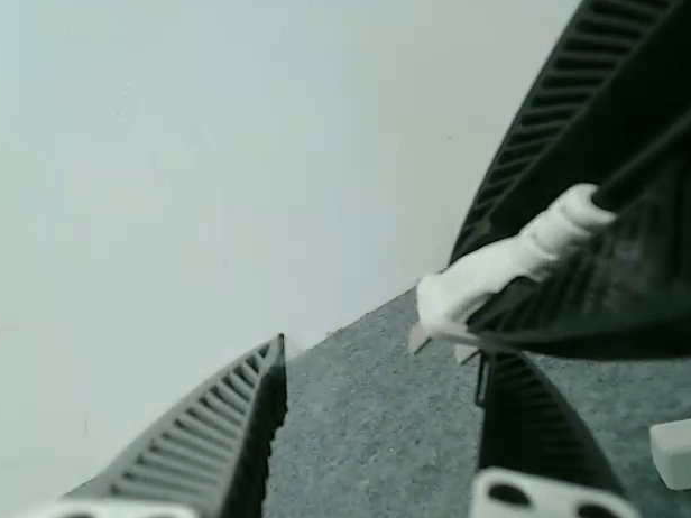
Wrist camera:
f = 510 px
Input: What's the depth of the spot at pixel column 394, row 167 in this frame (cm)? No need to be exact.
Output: 50 centimetres.
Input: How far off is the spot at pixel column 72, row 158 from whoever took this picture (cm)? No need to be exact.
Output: 44 centimetres.
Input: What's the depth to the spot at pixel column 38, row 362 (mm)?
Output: 489 millimetres.
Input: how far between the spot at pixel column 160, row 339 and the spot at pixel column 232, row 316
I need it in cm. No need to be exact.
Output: 7 centimetres.
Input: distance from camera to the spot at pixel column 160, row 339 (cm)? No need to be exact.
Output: 51 centimetres.
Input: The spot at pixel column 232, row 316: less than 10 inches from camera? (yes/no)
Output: No.
